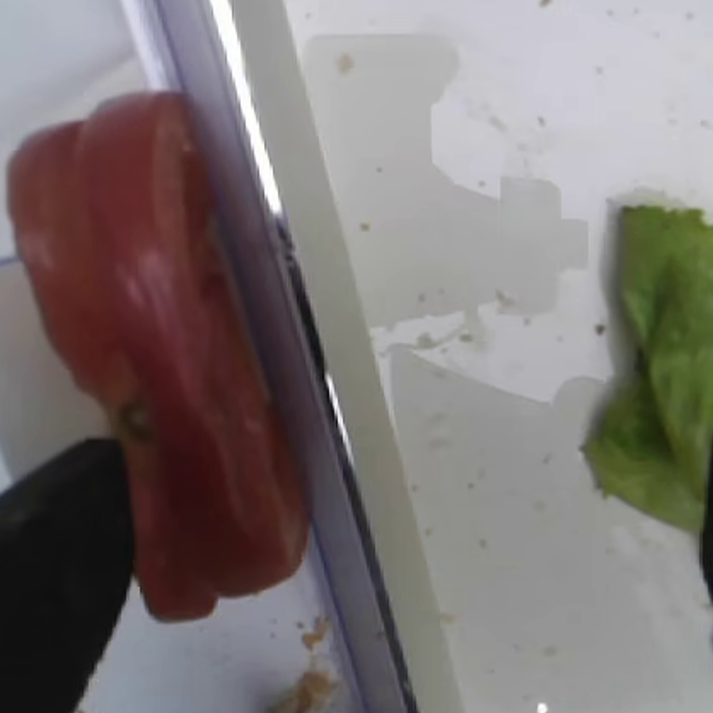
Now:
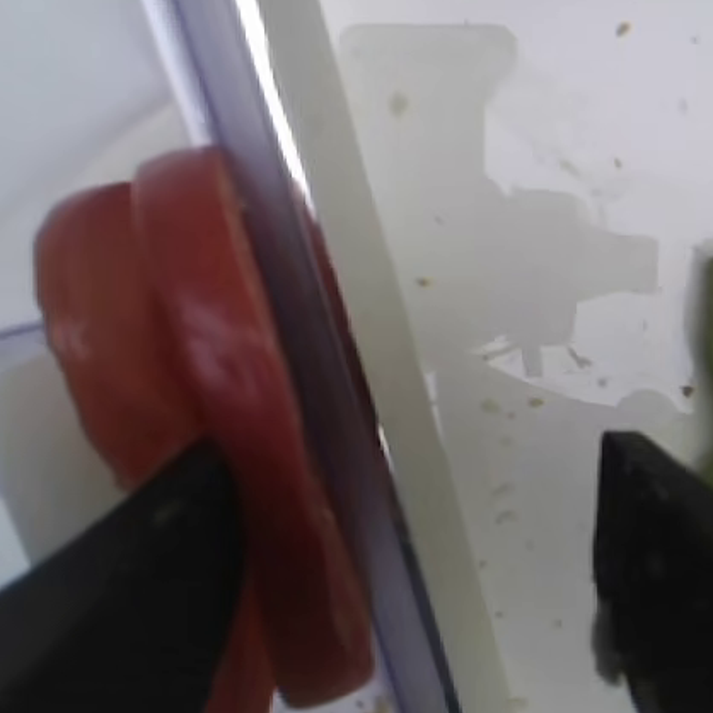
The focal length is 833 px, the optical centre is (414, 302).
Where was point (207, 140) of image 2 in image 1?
[165, 87]
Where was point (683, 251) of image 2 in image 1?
[598, 202]
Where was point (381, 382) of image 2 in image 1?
[325, 318]
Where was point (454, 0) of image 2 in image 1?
out of view
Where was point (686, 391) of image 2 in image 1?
[599, 329]
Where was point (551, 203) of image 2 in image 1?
[480, 156]
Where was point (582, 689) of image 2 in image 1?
[507, 604]
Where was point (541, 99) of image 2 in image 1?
[471, 60]
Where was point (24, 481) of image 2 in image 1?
out of view
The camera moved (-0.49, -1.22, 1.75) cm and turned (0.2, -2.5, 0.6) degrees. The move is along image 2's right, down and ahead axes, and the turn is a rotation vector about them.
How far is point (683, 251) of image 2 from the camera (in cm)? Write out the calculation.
Match in image 1: (598, 202)
Lens distortion: small
Corrected for the turn = (598, 202) rotated by (-0.2, 2.5, -0.6) degrees = (635, 202)
Shift in y = 202 − 251 = -49 px
Pixels from centre = 202 − 302 = -100 px
Depth = (focal length × move down − pixels from centre × move ahead) ÷ shift = (833 × (-1.22) − (-100) × 1.75) ÷ (-49) = (-1016.26 − (-175)) ÷ (-49) = -841.26 ÷ (-49) = 17.2 cm
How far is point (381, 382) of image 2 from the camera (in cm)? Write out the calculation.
Match in image 1: (325, 318)
Lens distortion: small
Corrected for the turn = (325, 318) rotated by (-0.2, 2.5, -0.6) degrees = (362, 322)
Shift in y = 322 − 382 = -60 px
Pixels from centre = 322 − 302 = 20 px
Depth = (focal length × move down − pixels from centre × move ahead) ÷ shift = (833 × (-1.22) − 20 × 1.75) ÷ (-60) = (-1016.26 − 35) ÷ (-60) = -1051.26 ÷ (-60) = 17.5 cm
